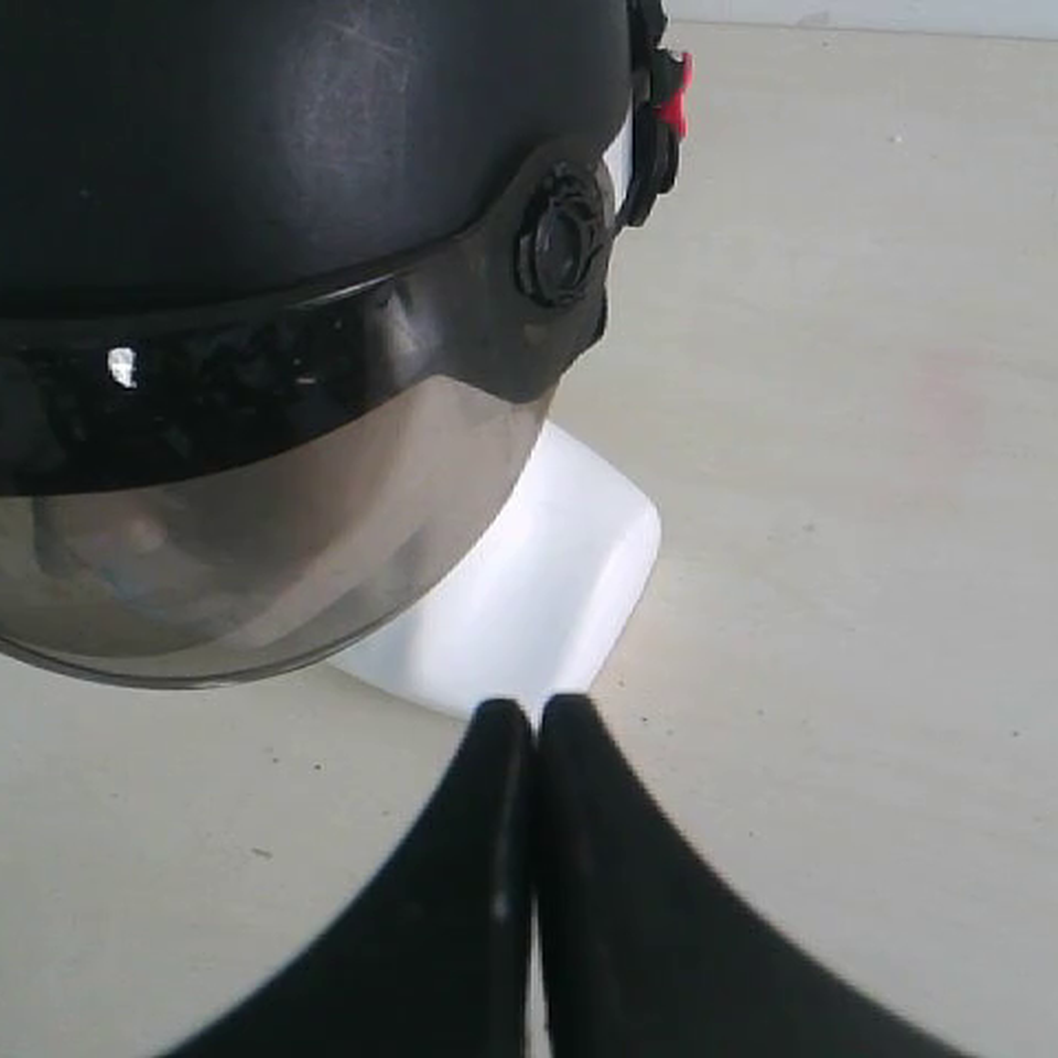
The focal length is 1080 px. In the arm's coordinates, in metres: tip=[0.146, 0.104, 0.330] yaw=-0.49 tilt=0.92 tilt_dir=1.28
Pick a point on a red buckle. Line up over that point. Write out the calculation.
Red buckle: at (671, 91)
Where the gripper would land: (738, 1034)
Offset right in the image ≈ 0.016 m (as if seen from straight overhead; perspective puts the point's pixel left of the landing spot)
Offset up in the image ≈ 0.241 m
Image right, in the arm's axes = (cos(yaw), sin(yaw)) = (cos(-0.49), sin(-0.49)) = (0.882, -0.471)
Image up, in the arm's axes = (-sin(yaw), cos(yaw)) = (0.471, 0.882)
Move = offset right × image right + offset up × image up = 0.016 × (0.882, -0.471) + 0.241 × (0.471, 0.882) = (0.128, 0.205) m
Target = tip + move = (0.146, 0.104) + (0.128, 0.205) = (0.274, 0.309) m
Distance to move = √(0.128² + 0.205²) = 0.242 m
Lined up to begin with (within 0.02 m)? 0.242 ≥ 0.02, so no
